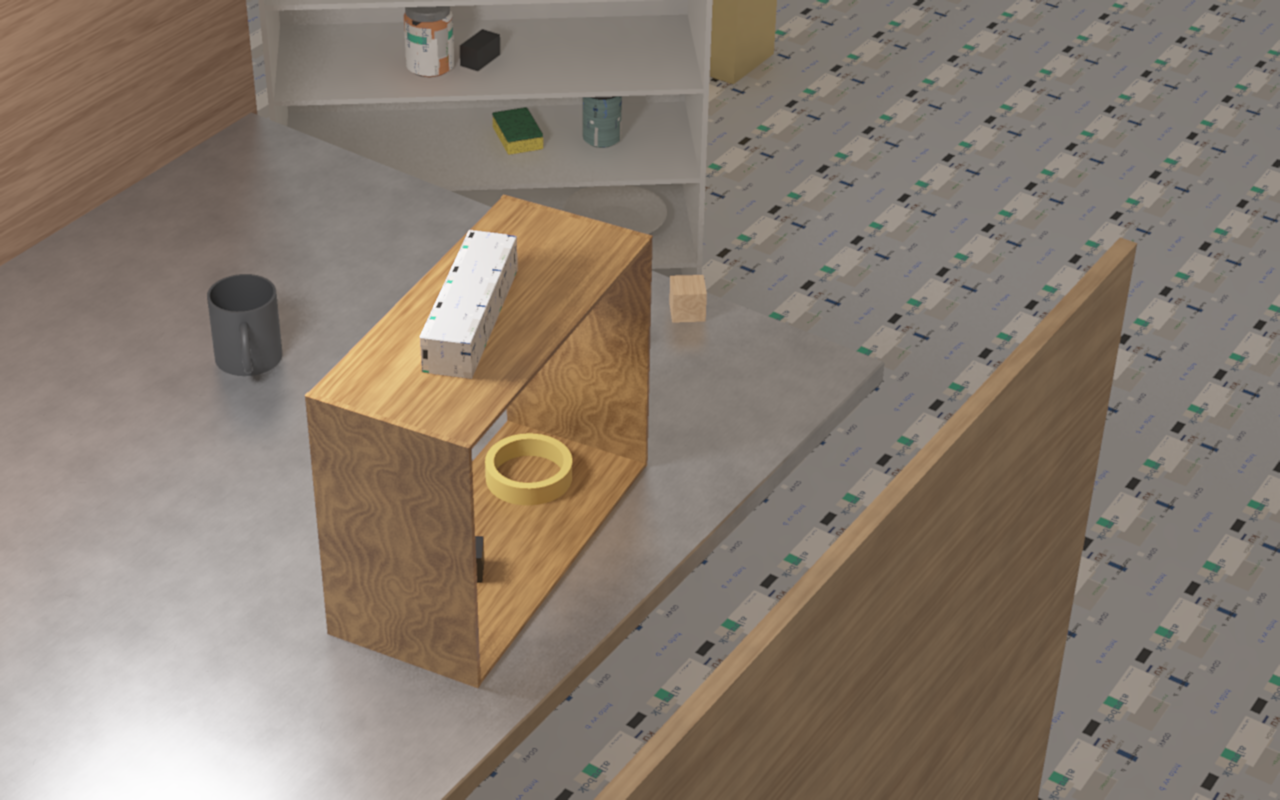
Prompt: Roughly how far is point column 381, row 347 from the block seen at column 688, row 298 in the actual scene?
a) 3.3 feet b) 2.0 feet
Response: b

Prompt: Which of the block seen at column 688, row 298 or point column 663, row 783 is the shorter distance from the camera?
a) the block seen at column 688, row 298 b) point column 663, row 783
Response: b

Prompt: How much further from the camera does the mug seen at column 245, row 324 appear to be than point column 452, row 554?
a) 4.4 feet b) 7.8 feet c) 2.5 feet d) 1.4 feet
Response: d

